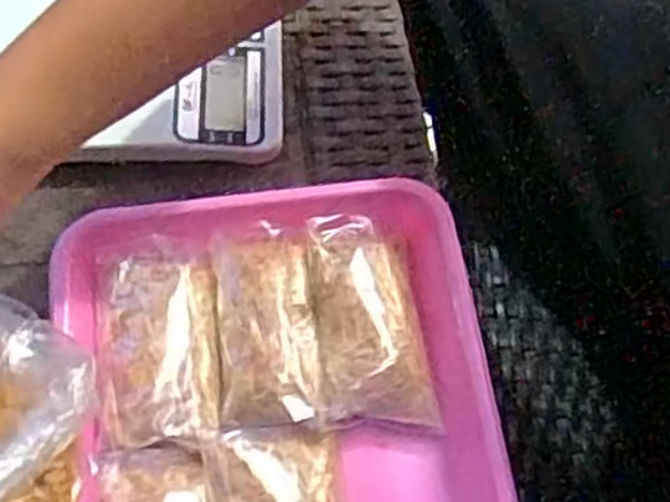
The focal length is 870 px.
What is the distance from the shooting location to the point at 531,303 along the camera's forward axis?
0.548 metres

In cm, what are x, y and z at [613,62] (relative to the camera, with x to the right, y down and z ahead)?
(17.3, -11.7, 54.4)

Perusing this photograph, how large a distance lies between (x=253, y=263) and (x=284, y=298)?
0.081ft

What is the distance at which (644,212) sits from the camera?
1.806 feet

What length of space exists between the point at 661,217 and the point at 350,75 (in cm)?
22.8

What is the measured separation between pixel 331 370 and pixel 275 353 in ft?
0.085

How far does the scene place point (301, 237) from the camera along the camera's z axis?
15.24 inches

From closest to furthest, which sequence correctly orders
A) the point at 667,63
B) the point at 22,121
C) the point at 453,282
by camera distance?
the point at 22,121
the point at 453,282
the point at 667,63

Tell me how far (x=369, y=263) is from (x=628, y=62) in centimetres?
26.6

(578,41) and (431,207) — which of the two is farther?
(578,41)

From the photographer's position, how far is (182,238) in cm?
38.5

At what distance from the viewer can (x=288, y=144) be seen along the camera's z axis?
43.5 centimetres

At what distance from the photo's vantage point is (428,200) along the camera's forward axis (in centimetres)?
39.1

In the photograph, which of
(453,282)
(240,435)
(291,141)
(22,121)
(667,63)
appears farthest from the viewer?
(667,63)

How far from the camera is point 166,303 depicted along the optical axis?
36.9cm

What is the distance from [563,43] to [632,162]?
0.086 m

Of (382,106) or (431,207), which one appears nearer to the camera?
(431,207)

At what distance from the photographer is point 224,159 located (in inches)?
16.76

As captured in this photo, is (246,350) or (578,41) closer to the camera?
(246,350)

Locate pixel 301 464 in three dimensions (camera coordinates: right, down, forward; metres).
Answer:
(-0.013, 0.086, 0.349)

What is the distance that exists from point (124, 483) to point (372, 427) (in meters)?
0.104

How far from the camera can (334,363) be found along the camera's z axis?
1.206 feet

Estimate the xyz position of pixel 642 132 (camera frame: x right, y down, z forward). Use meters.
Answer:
(0.193, -0.074, 0.549)
